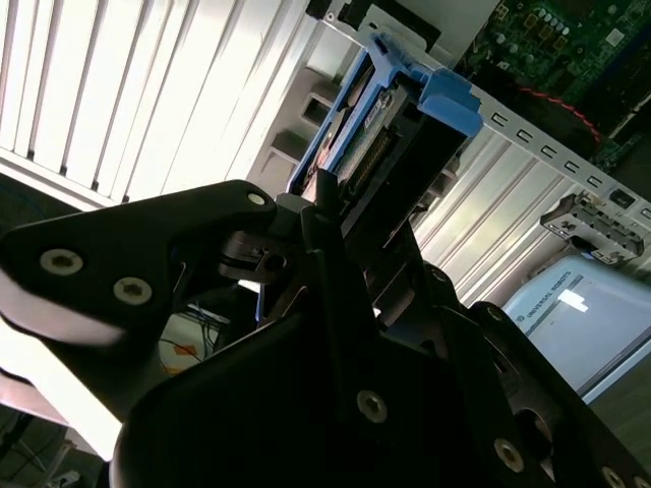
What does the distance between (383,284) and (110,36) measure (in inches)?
16.79

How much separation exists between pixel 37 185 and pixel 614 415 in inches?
101.96

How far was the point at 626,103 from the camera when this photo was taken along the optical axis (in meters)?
0.346

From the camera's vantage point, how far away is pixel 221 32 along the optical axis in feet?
1.315

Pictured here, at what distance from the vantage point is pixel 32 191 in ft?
4.738

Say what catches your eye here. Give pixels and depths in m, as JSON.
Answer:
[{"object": "disk", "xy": [359, 126], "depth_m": 0.160}]

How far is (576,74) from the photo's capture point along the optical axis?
39.0cm

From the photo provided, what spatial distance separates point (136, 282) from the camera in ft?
0.235

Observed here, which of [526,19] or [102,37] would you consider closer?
[526,19]

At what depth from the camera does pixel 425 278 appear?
0.120m

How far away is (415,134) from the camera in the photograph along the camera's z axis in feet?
0.406

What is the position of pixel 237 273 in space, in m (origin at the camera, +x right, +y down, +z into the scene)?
(-0.023, 0.009, 0.108)

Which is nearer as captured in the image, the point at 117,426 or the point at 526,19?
the point at 117,426

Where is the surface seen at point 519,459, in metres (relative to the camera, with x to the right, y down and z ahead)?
(0.034, 0.038, 0.069)

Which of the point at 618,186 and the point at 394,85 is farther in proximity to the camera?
the point at 618,186

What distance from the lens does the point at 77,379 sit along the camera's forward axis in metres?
0.064

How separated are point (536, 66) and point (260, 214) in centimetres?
39.6

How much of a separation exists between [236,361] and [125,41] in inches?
17.71
